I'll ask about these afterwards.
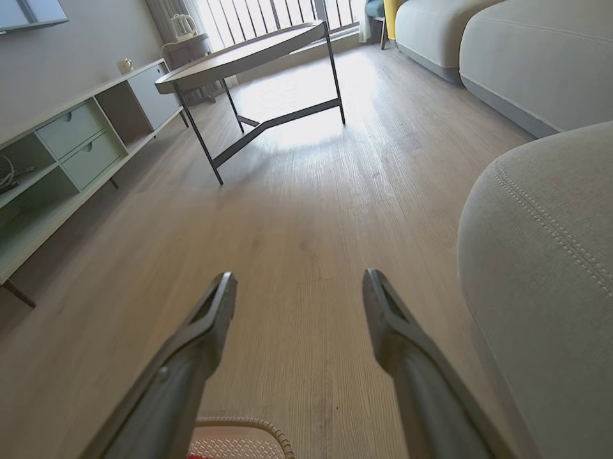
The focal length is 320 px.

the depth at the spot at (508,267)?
approximately 35.0 cm
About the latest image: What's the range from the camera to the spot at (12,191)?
approximately 111.4 cm
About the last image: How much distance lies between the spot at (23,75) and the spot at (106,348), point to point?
approximately 160.5 cm
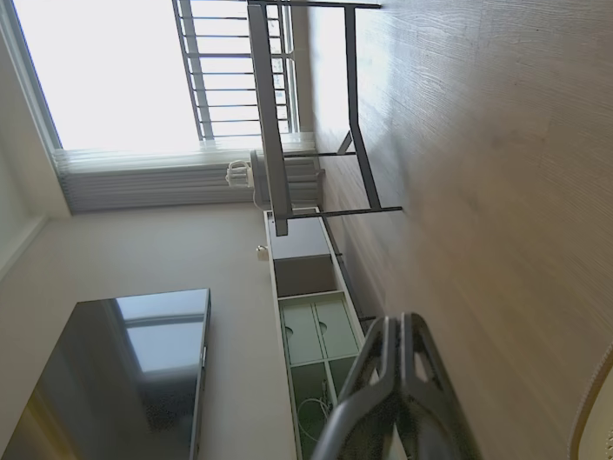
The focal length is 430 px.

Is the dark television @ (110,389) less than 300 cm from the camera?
yep
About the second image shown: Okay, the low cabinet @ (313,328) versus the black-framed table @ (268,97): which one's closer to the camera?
the black-framed table
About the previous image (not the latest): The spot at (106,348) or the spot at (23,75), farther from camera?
the spot at (23,75)
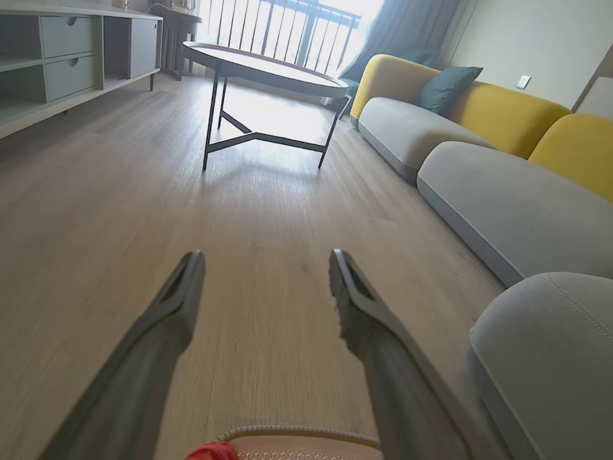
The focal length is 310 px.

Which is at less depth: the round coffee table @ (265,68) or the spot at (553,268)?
the spot at (553,268)
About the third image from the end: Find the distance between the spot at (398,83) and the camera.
approximately 177.3 cm
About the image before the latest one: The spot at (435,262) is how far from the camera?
approximately 124.5 cm
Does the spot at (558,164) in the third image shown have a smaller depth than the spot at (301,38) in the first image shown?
nope
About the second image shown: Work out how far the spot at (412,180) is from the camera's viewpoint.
approximately 139.9 cm
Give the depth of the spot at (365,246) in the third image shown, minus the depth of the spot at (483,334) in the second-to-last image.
21.5 cm
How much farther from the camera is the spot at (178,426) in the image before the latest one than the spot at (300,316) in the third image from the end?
107.8 cm
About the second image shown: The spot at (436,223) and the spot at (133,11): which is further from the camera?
the spot at (133,11)
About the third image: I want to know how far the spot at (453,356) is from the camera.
approximately 84.5 cm
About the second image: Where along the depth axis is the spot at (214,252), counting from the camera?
approximately 305.2 cm
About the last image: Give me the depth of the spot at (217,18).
approximately 292.2 cm
